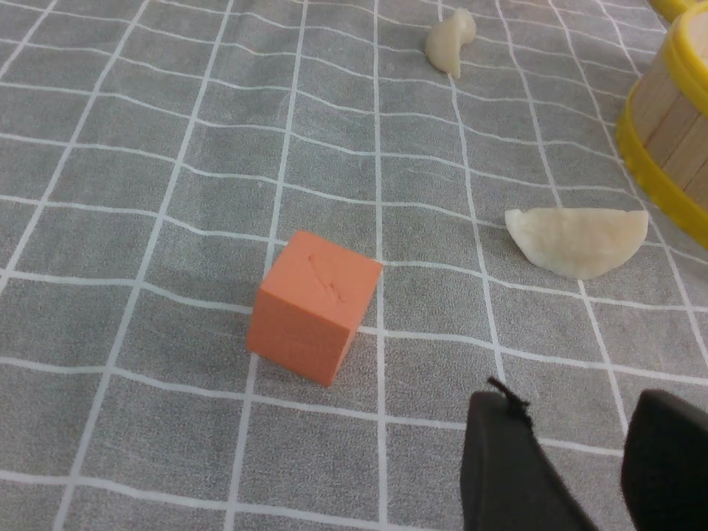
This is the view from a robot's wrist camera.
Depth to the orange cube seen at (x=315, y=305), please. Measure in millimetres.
219 mm
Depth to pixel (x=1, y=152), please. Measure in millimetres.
287 mm
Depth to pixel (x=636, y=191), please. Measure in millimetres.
376 mm
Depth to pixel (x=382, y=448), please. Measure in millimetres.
227 mm
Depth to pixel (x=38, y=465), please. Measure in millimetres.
196 mm
